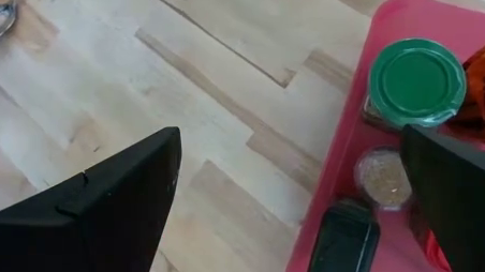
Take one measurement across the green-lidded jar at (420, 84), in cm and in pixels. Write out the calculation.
Physical size ≈ 4.5 cm
Endpoints: (368, 84), (466, 84)
Size in pixels = 466 - 368 = 98 px
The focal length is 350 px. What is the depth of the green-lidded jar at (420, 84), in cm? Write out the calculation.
Distance from the camera = focal length * physical size / size in pixels = 350 * 4.5 / 98 = 16.1 cm
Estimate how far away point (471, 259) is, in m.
0.08
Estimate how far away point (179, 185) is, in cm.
30.1
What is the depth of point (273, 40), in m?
0.30
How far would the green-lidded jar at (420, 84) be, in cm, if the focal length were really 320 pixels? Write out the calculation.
Distance from the camera = focal length * physical size / size in pixels = 320 * 4.5 / 98 = 14.7 cm
